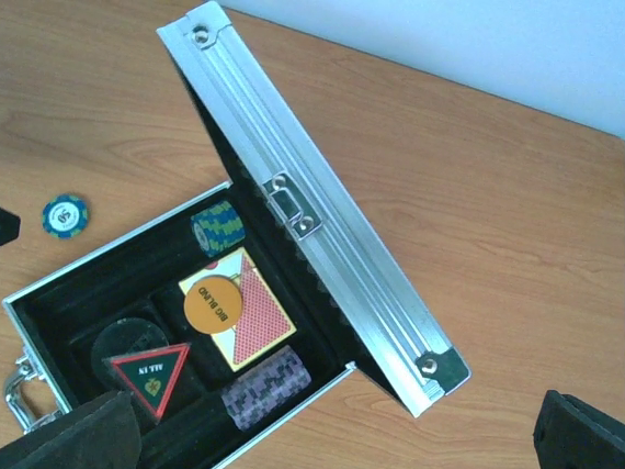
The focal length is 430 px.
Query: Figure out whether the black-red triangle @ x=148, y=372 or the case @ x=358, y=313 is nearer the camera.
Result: the case
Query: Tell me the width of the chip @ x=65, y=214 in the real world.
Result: ~1.5 inches
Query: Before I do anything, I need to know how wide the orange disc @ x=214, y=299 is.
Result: ~1.9 inches
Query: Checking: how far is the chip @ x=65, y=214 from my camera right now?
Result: ~15.1 inches
